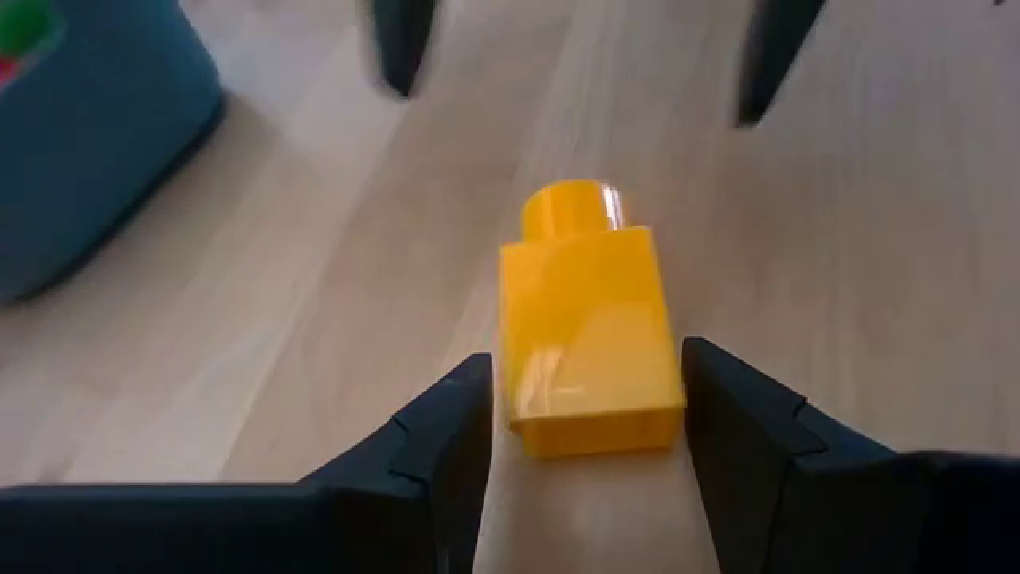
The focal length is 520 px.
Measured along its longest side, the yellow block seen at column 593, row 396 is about 5.7 cm.
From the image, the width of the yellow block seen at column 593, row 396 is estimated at 3.1 cm.
